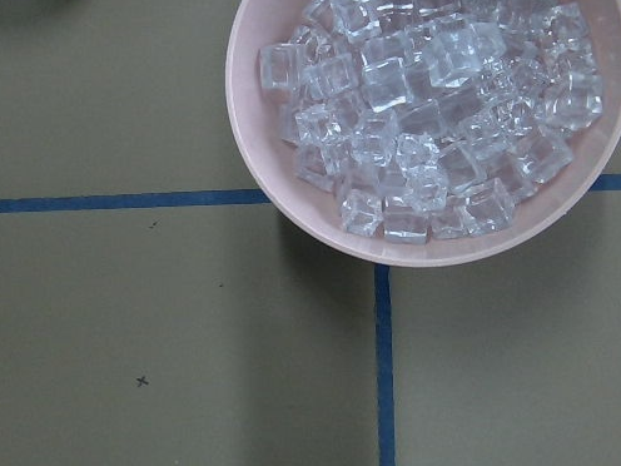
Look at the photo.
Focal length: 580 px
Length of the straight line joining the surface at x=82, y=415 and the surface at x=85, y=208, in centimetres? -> Straight line: 14.3 cm.
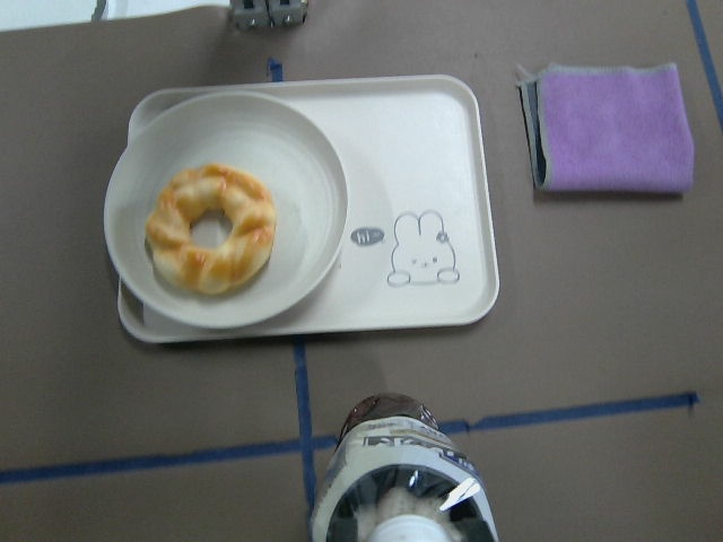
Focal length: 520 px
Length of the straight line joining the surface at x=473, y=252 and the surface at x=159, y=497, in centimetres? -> Straight line: 31.4 cm.
